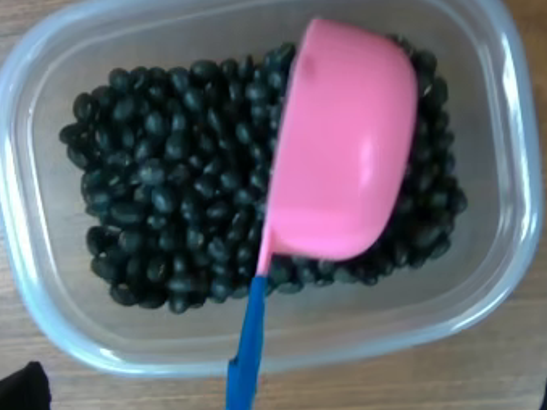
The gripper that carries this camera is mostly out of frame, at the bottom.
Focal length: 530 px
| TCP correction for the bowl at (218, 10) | Left 25 mm, up 59 mm |
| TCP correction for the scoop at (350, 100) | Right 13 mm, up 39 mm |
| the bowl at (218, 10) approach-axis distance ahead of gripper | 94 mm |
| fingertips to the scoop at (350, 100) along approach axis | 64 mm |
